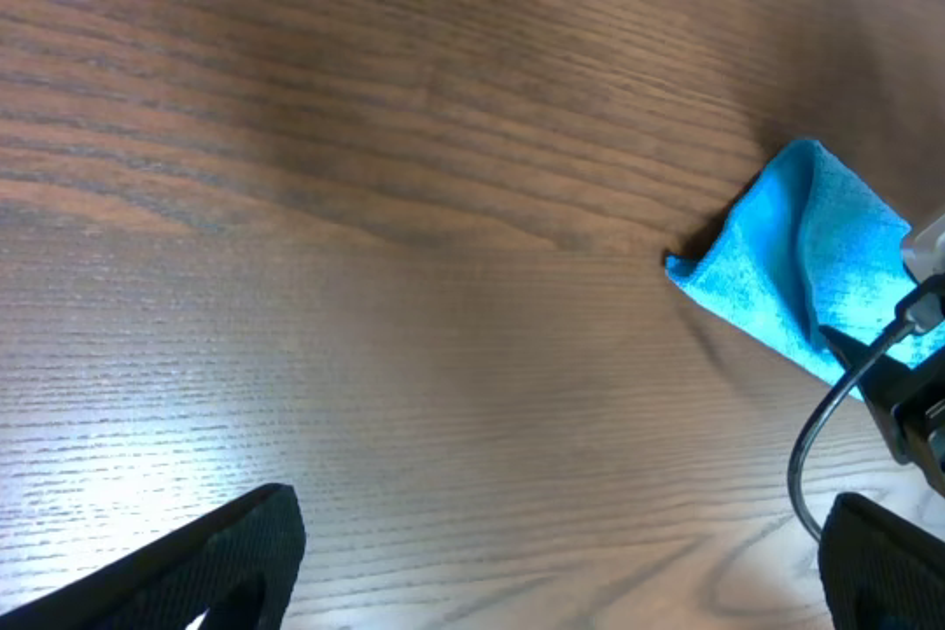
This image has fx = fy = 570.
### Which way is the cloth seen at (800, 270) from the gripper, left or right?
right

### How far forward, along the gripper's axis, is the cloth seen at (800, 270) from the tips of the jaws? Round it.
approx. 26 centimeters

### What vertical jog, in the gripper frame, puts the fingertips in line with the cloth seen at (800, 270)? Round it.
6 centimeters down

